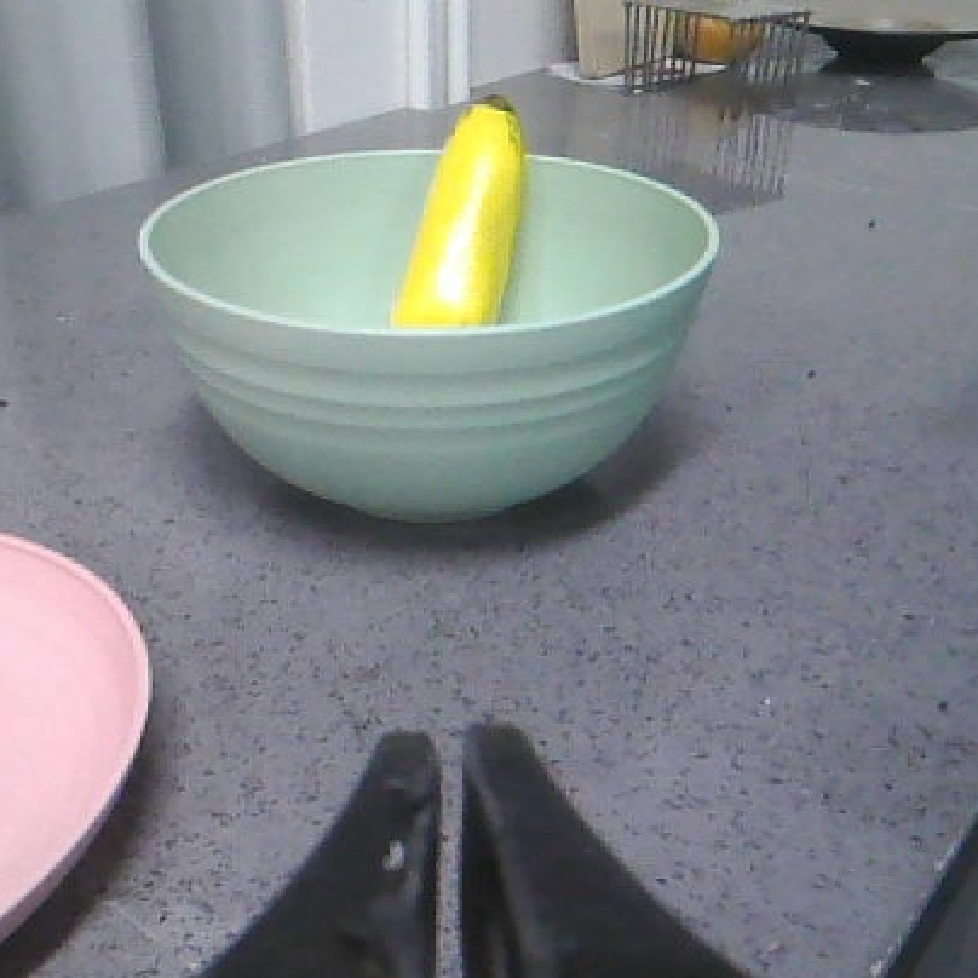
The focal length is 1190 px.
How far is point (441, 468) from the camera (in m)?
0.362
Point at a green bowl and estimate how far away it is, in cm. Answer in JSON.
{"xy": [274, 265], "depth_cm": 47.3}
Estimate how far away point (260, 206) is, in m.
0.462
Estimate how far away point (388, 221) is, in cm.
49.5
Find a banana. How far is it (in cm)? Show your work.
Location: (461, 255)
Edge pixels: (427, 205), (517, 232)
Size in the image = sqrt((517 - 427)^2 + (232 - 205)^2) = 94 px
Real size ≈ 3.6 cm
Distance = focal length * real size / size in the image = 1190 * 3.6 / 94 = 45.6 cm
